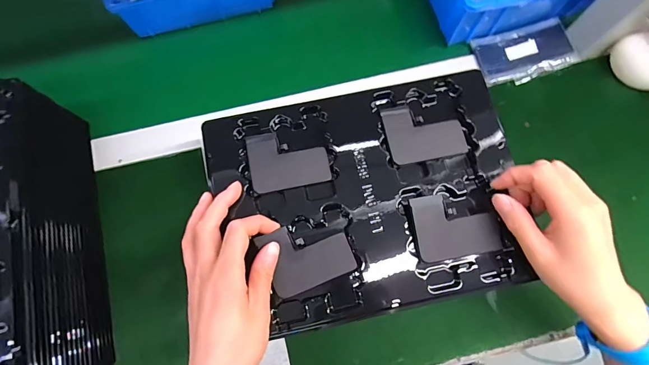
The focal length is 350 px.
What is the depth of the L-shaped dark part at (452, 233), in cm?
32.9
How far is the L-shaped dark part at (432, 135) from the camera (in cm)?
35.3
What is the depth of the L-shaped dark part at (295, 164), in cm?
34.7
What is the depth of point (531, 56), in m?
0.428
